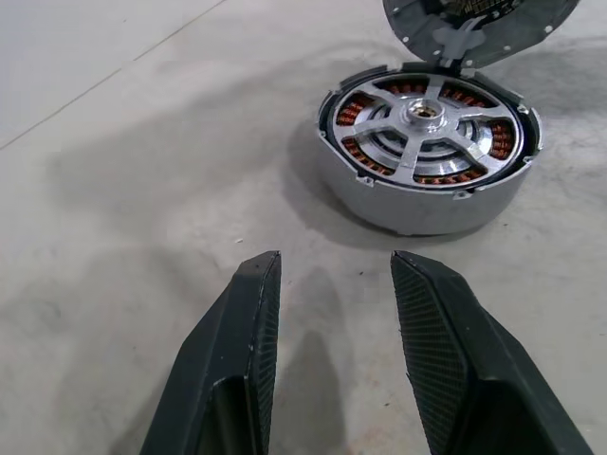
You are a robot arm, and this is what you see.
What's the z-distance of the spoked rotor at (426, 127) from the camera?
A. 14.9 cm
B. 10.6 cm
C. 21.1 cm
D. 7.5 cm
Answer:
A.
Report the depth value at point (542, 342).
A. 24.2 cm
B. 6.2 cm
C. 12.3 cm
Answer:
C.
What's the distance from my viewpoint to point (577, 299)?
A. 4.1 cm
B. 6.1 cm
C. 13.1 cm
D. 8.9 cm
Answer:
C.
